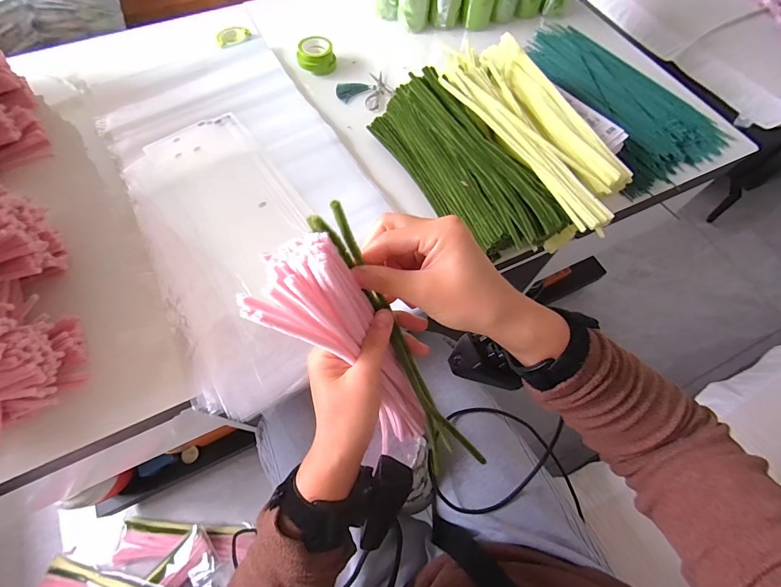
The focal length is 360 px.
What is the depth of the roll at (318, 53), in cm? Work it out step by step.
Endpoints: (317, 35), (317, 75)
True size ≈ 7.4 cm
Apparent size = 75 - 35 = 40 px
Depth = focal length · true size / apparent size = 360 · 7.4 / 40 = 66.6 cm
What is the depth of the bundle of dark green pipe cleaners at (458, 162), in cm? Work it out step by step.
Endpoints: (395, 90), (543, 244)
True size ≈ 30.5 cm
Apparent size = √((543 - 395)² + (244 - 90)²) = 214 px
Depth = focal length · true size / apparent size = 360 · 30.5 / 214 = 51.3 cm
